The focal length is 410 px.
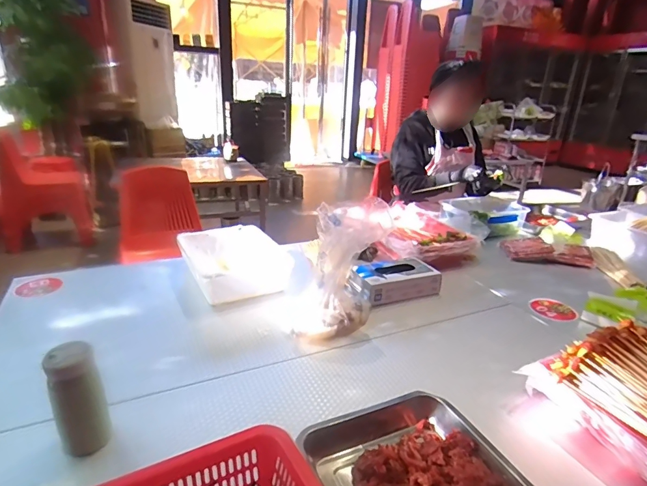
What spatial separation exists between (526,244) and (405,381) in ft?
2.819

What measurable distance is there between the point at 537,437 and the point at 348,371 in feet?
1.088

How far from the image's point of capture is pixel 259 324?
92.4cm

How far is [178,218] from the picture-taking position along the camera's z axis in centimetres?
162.0

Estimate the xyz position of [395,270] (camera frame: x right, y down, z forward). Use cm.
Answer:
(19.3, 7.2, 108.8)

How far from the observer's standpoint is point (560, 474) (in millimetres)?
591

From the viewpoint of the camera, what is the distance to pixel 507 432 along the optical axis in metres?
0.643

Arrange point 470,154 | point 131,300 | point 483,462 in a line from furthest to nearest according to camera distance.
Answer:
point 470,154 → point 131,300 → point 483,462

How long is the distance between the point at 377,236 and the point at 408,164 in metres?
0.940

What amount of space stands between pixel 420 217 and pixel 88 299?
1105mm

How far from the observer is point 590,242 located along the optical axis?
1.552m

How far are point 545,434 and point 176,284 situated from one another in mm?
873

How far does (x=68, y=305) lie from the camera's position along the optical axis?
95.7cm

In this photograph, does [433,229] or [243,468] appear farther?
[433,229]

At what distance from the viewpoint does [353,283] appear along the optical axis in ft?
3.508

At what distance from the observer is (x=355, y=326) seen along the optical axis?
36.23 inches

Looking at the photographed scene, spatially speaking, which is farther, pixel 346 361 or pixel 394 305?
pixel 394 305

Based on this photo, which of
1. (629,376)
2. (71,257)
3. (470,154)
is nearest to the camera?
(629,376)

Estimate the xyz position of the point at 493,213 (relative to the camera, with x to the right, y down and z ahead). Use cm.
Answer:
(66.5, -11.6, 159.0)

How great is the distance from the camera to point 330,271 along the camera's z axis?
92.9 cm

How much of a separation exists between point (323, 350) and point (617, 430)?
0.505 meters

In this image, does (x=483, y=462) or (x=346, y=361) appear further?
(x=346, y=361)

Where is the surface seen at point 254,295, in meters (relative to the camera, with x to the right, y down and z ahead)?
(-0.173, 0.132, 1.024)
